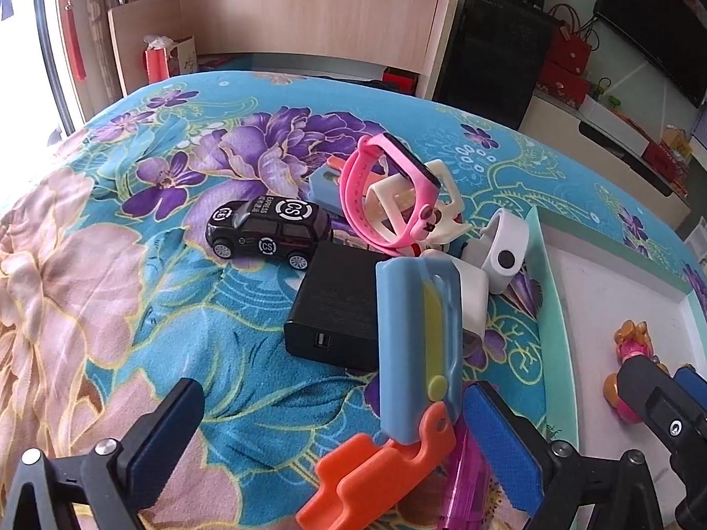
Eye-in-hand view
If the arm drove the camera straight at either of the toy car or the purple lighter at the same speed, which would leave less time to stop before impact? The purple lighter
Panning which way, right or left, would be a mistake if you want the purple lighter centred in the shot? Left
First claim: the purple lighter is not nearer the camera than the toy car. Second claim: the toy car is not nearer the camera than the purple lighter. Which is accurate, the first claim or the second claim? The second claim
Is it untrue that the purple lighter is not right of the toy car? Yes
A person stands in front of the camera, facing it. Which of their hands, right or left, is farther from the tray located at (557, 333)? Right
